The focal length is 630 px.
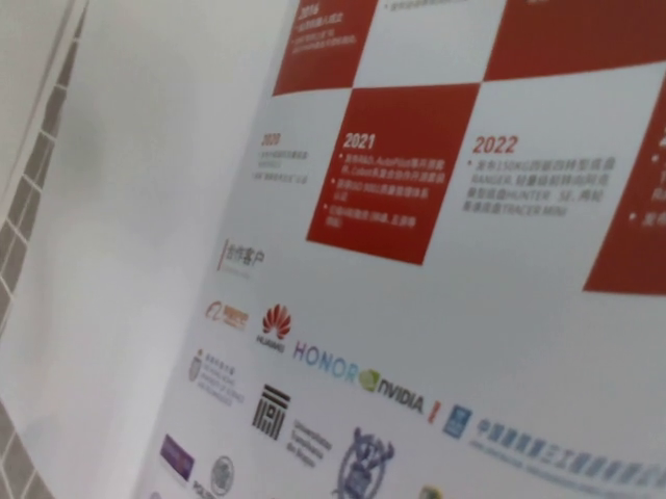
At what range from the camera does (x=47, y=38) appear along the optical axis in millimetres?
562

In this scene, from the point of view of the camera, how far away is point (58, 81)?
0.499 meters

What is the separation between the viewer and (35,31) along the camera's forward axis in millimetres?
595

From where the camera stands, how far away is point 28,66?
1.914ft

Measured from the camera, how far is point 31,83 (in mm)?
562

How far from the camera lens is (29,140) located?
515mm
